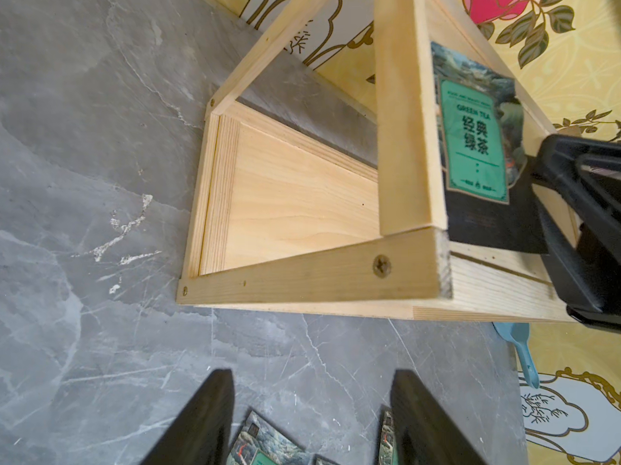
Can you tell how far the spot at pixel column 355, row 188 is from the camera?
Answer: That's 40.3 cm.
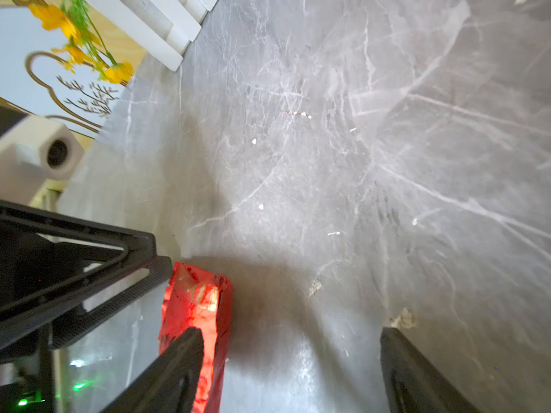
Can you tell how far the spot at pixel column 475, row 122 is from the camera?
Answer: That's 10.3 cm.
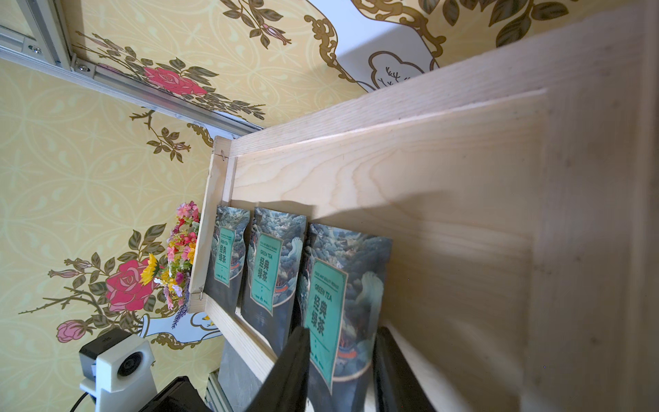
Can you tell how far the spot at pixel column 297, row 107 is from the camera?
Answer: That's 51.0 cm.
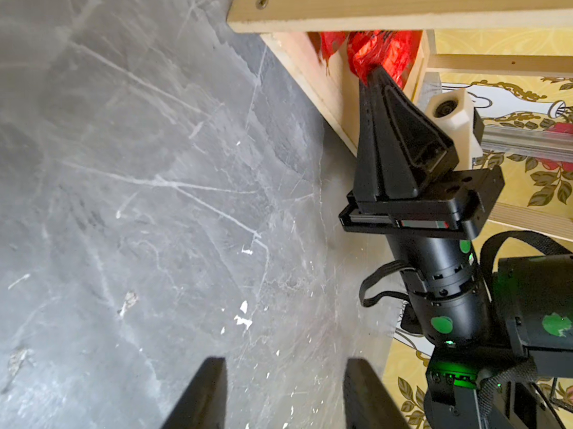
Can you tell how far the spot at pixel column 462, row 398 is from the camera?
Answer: That's 25.8 cm.
